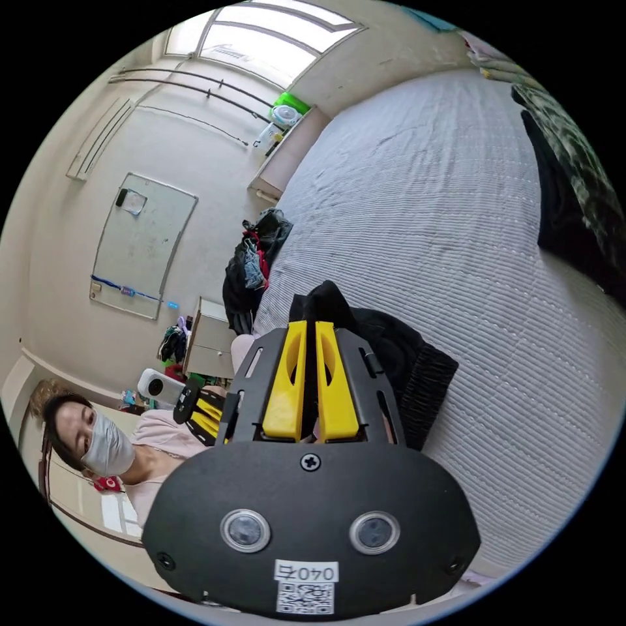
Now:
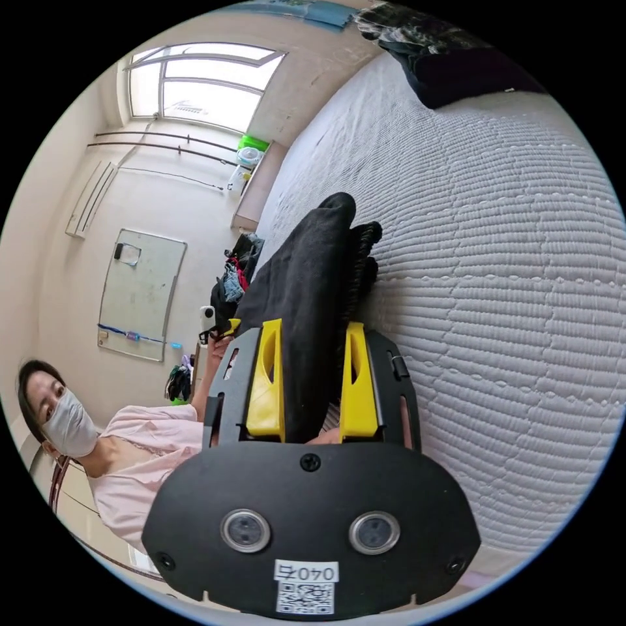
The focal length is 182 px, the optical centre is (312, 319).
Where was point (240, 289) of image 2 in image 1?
[260, 274]
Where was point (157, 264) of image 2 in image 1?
[162, 216]
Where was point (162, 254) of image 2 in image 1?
[169, 206]
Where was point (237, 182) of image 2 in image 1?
[265, 141]
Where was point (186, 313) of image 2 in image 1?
[187, 273]
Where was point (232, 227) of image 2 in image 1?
[249, 188]
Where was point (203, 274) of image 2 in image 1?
[211, 234]
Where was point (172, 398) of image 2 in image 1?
[164, 359]
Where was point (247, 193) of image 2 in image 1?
[275, 156]
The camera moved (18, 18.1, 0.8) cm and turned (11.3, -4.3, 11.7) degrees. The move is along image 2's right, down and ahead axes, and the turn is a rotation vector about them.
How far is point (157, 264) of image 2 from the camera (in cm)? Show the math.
Match in image 1: (162, 216)
Lens distortion: too large to triangulate
Depth by eye ~ 159.1 cm
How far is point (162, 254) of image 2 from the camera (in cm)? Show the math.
Match in image 1: (169, 206)
Lens distortion: too large to triangulate
Depth by eye ~ 160.9 cm
